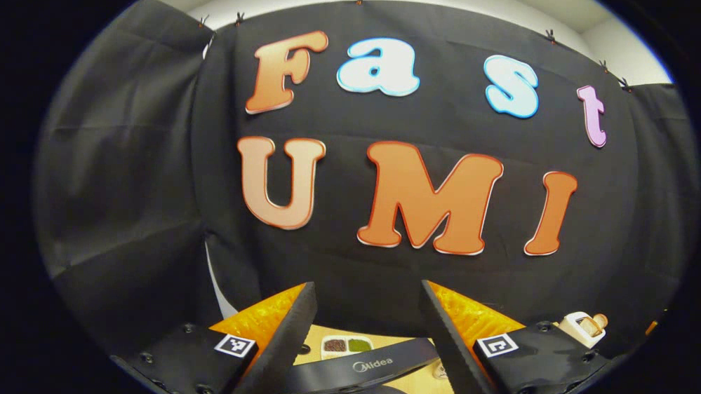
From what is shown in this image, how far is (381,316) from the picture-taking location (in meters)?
0.641

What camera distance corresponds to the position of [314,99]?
584mm

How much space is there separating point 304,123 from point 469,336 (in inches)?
25.16

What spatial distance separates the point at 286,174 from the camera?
0.644 metres

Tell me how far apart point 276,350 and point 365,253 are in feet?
1.855

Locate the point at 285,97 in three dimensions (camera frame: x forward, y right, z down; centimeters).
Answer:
(60.2, -20.4, -34.4)

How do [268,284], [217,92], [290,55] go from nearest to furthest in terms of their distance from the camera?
1. [290,55]
2. [217,92]
3. [268,284]

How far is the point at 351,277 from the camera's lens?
2.135ft

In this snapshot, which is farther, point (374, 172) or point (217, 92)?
point (217, 92)

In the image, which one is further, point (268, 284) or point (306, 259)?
point (268, 284)

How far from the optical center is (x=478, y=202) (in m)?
0.517

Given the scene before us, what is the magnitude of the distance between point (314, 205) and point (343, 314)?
1.466 feet

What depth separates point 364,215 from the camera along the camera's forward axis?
23.53 inches

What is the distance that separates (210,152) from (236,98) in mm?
246

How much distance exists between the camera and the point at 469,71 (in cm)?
47.8

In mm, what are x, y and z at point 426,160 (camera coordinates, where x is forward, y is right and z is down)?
(534, 190, -106)

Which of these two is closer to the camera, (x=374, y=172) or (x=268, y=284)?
(x=374, y=172)

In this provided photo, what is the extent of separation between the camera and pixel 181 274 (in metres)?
0.606

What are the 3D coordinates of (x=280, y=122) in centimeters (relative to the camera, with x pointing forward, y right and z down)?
(62.0, -21.5, -25.4)

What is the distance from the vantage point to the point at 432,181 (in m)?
0.537

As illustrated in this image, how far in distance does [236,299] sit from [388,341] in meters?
0.715

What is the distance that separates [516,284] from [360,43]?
3.245 ft

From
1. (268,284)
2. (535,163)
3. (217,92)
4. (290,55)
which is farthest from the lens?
(268,284)
